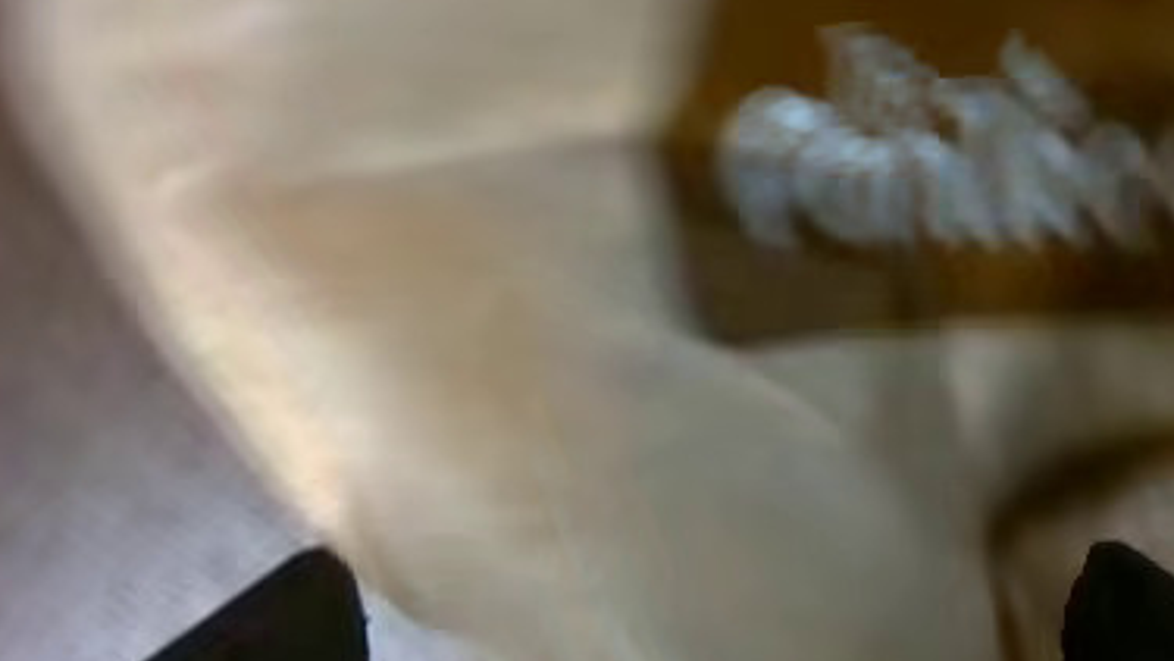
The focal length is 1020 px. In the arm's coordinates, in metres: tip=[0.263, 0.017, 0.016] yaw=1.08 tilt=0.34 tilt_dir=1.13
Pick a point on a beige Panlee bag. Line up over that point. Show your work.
Beige Panlee bag: at (568, 67)
Spot straight below the gripper: (643, 410)
Error right in the image: about -0.006 m
Error up in the image: about 0.043 m
Image right, in the arm's axes = (cos(yaw), sin(yaw)) = (cos(1.08), sin(1.08)) = (0.471, 0.882)
Image up, in the arm's axes = (-sin(yaw), cos(yaw)) = (-0.882, 0.471)
Move = error right * image right + error up * image up = -0.006 * (0.471, 0.882) + 0.043 * (-0.882, 0.471) = (-0.041, 0.015) m
New position = tip + move = (0.263, 0.017) + (-0.041, 0.015) = (0.222, 0.032) m
Distance to move = sqrt((-0.041)^2 + 0.015^2) = 0.044 m
Lined up already (within 0.02 m)? 0.044 >= 0.02, so no
